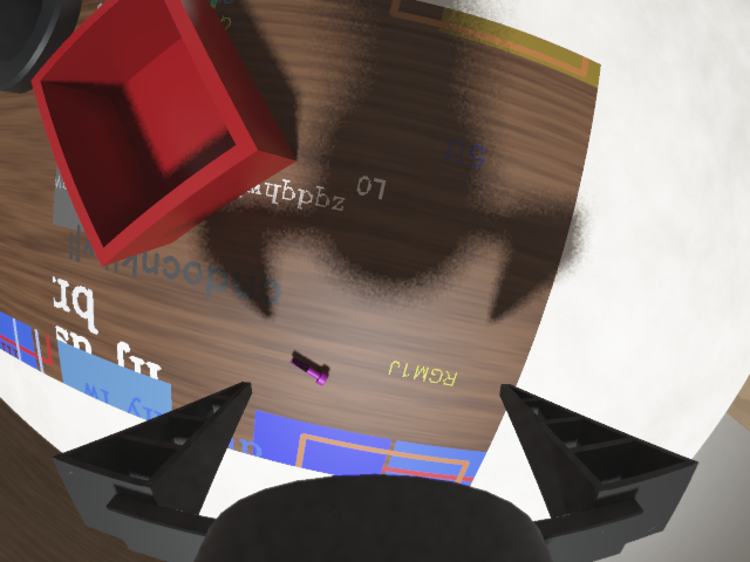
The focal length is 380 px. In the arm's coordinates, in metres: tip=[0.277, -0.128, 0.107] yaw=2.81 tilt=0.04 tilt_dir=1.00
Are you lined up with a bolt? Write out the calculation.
Bolt: pixel (311, 371)
Spot straight below the gripper: (376, 351)
Offset right in the image ≈ -0.033 m
Offset up in the image ≈ -0.009 m
Image right, in the arm's axes = (cos(yaw), sin(yaw)) = (cos(2.81), sin(2.81)) = (-0.946, 0.326)
Image up, in the arm's axes = (-sin(yaw), cos(yaw)) = (-0.326, -0.946)
Move = offset right * image right + offset up * image up = -0.033 * (-0.946, 0.326) + (-0.009) * (-0.326, -0.946) = (0.034, -0.002) m
Target = tip + move = (0.277, -0.128) + (0.034, -0.002) = (0.311, -0.130) m
Distance to move = sqrt(0.034^2 + (-0.002)^2) = 0.034 m
Lined up (within 0.02 m)? 0.034 >= 0.02, so no
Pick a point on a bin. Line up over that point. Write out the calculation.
Bin: pixel (154, 123)
Spot straight below the gripper: (376, 351)
Offset right in the image ≈ -0.112 m
Offset up in the image ≈ 0.115 m
Image right, in the arm's axes = (cos(yaw), sin(yaw)) = (cos(2.81), sin(2.81)) = (-0.946, 0.326)
Image up, in the arm's axes = (-sin(yaw), cos(yaw)) = (-0.326, -0.946)
Move = offset right * image right + offset up * image up = -0.112 * (-0.946, 0.326) + 0.115 * (-0.326, -0.946) = (0.068, -0.145) m
Target = tip + move = (0.277, -0.128) + (0.068, -0.145) = (0.345, -0.273) m
Distance to move = sqrt(0.068^2 + (-0.145)^2) = 0.160 m
Lined up before the move (within 0.02 m)? 0.160 >= 0.02, so no
